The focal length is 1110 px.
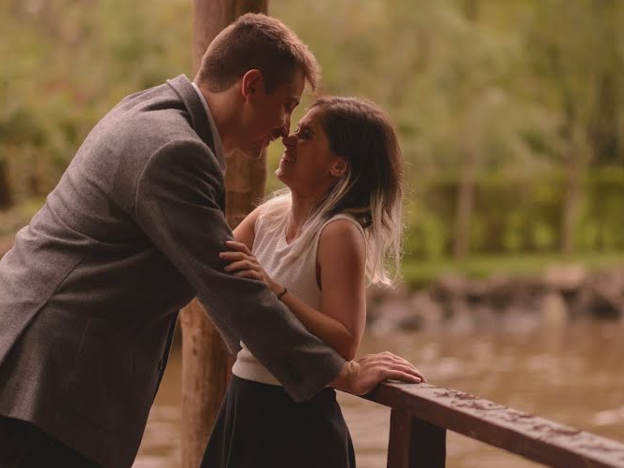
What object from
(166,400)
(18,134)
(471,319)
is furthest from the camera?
(471,319)

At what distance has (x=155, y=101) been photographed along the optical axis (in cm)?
236

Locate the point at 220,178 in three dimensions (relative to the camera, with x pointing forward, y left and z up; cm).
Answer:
(228, 19, 11)

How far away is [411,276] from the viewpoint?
1536 cm

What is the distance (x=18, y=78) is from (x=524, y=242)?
9797 mm

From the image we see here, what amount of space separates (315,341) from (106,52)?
12.8 meters

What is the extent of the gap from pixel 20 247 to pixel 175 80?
491 millimetres

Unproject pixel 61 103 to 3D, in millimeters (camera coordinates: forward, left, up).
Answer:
(12344, 2792, 1456)

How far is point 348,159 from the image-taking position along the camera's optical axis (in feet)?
8.52

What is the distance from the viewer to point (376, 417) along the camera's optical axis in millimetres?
9380

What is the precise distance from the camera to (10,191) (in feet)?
39.3

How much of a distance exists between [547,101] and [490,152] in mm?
1380

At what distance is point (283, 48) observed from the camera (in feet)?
7.88

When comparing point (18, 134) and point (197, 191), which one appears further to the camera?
point (18, 134)

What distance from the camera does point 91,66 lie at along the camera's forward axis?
50.7 feet

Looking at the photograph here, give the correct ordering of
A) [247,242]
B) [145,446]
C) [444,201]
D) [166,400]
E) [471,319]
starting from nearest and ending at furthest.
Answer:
[247,242] < [145,446] < [166,400] < [471,319] < [444,201]

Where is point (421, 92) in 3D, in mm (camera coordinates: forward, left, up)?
(16297, -1608, 2081)

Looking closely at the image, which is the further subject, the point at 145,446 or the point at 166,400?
the point at 166,400

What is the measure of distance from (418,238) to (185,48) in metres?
4.99

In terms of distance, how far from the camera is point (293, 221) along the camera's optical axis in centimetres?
268

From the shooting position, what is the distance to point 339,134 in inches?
102

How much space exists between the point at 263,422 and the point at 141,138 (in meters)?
0.71

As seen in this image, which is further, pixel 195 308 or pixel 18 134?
pixel 18 134
